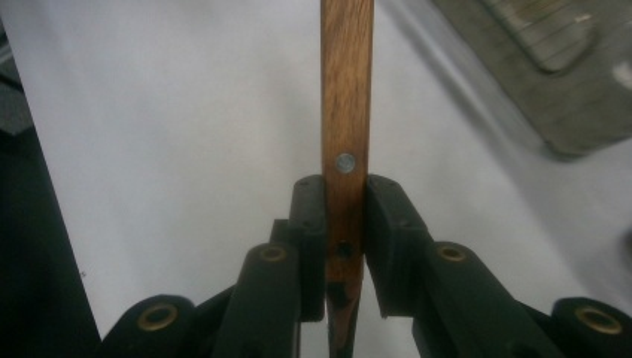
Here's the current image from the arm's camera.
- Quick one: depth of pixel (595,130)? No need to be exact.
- ~13 cm
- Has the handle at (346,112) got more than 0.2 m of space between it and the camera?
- no
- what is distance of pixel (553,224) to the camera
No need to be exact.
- ~15 cm
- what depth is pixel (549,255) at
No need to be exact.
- ~15 cm
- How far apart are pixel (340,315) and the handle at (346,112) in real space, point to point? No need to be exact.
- ~6 cm
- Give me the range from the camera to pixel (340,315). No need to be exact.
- ~9 cm
